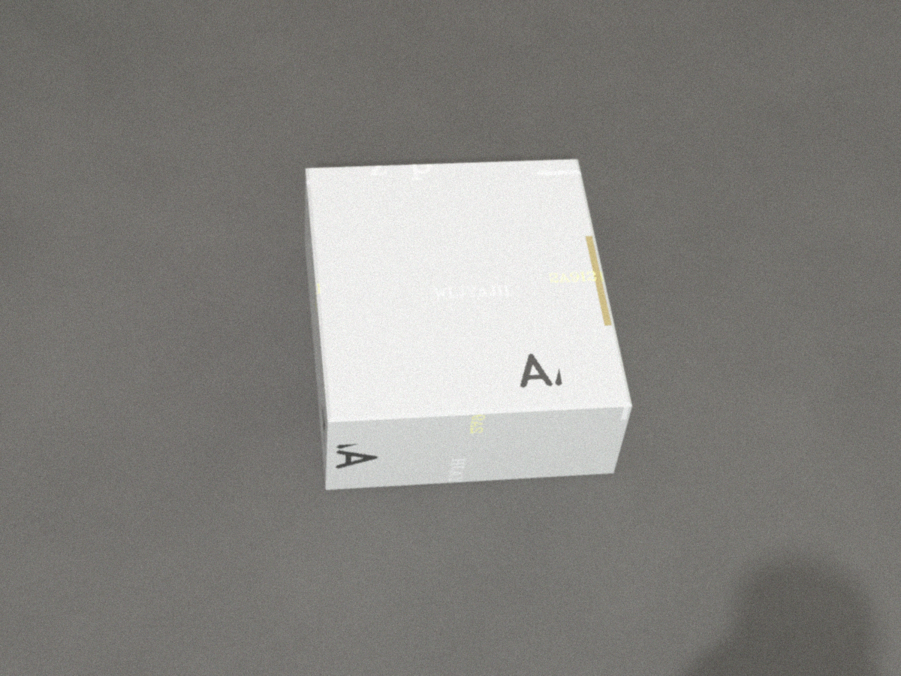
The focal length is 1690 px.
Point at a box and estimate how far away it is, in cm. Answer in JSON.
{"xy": [460, 324], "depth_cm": 39.7}
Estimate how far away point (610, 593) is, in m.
0.390
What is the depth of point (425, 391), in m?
0.384
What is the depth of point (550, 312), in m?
0.401
